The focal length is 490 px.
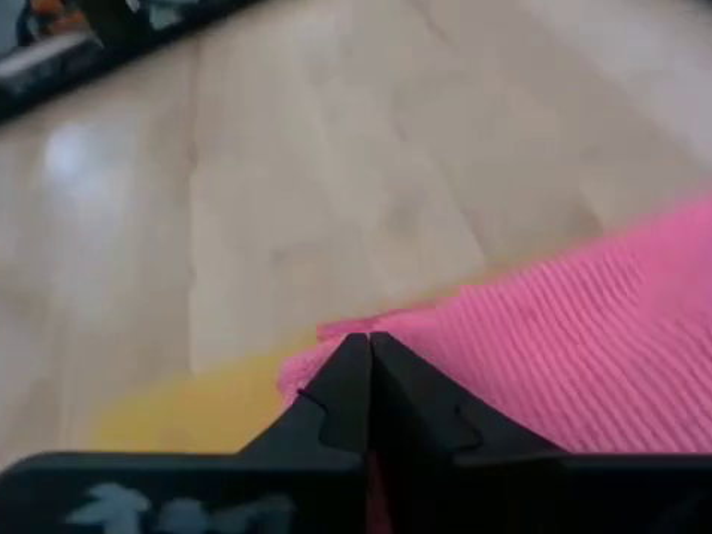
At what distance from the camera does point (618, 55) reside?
261 mm

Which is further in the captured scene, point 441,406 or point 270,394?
point 270,394

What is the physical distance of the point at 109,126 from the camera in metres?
0.385

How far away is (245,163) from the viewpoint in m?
0.300

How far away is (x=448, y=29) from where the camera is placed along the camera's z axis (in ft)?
1.057

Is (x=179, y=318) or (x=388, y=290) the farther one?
(x=179, y=318)

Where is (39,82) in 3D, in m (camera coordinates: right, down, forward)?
(-0.305, -0.178, 0.440)

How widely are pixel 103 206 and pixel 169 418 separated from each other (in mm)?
181

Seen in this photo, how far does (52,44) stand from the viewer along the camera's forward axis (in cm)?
47.4

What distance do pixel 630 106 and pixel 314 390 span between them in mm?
231

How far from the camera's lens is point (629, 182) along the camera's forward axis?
0.213m

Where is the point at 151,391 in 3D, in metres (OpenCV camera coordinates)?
(-0.095, 0.058, 0.217)

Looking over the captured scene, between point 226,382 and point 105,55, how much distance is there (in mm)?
388

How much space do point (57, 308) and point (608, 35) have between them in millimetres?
346

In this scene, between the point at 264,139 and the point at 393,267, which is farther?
the point at 264,139

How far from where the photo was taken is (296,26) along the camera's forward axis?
1.282ft

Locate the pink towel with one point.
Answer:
(615, 327)

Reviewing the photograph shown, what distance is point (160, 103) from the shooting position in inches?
15.04
